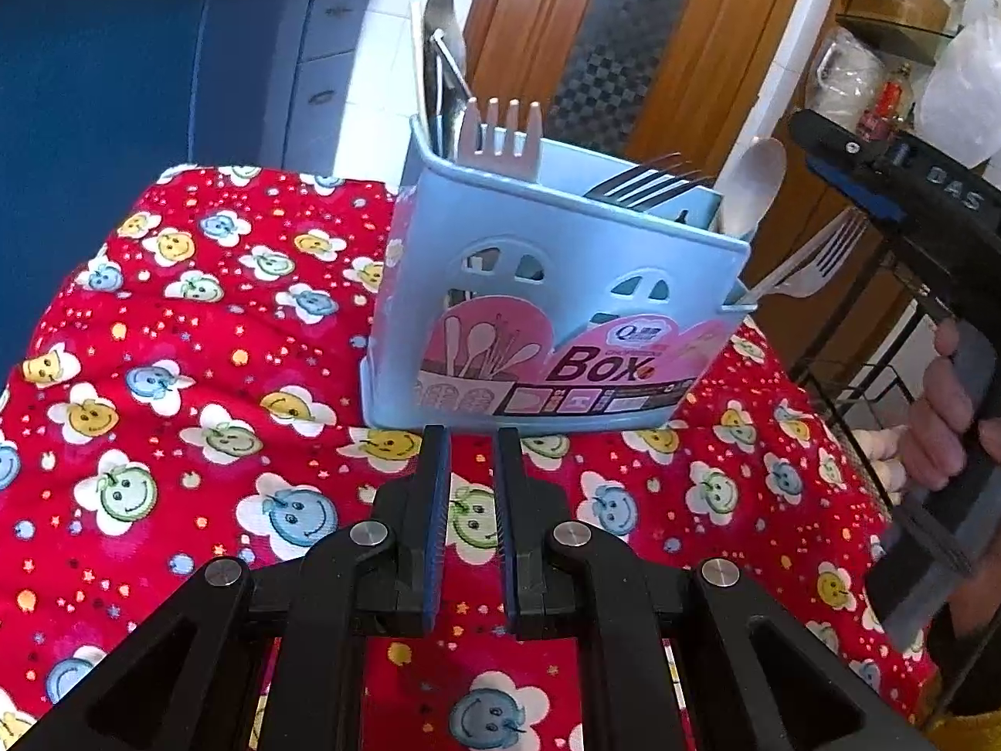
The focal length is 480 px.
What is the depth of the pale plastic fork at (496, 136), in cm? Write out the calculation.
Physical size: about 2.5 cm
Endpoints: (460, 132), (540, 142)
Size in pixels = sqrt((540 - 460)^2 + (142 - 132)^2) = 81 px
Distance from the camera = focal length * physical size / size in pixels = 480 * 2.5 / 81 = 14.8 cm
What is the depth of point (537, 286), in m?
0.176
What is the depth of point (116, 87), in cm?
40.4
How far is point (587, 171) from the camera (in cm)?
21.6
